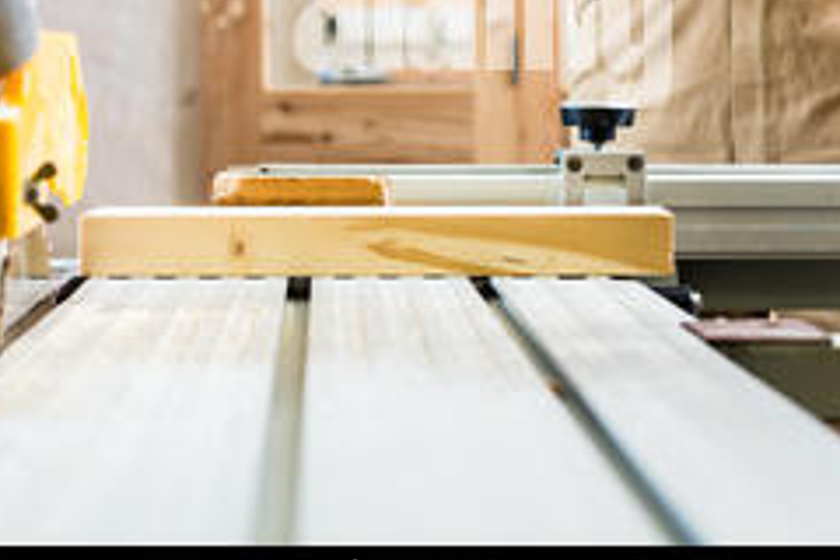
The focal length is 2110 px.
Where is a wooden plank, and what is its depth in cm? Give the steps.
Pixel: (379, 243)
Edges: (78, 243), (673, 243)
Apparent size = 673 - 78 = 595 px
Real size ≈ 48.0 cm
Depth = focal length * real size / apparent size = 2110 * 48.0 / 595 = 170.2 cm
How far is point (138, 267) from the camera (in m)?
1.71
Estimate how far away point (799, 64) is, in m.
2.38
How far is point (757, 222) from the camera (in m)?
2.00
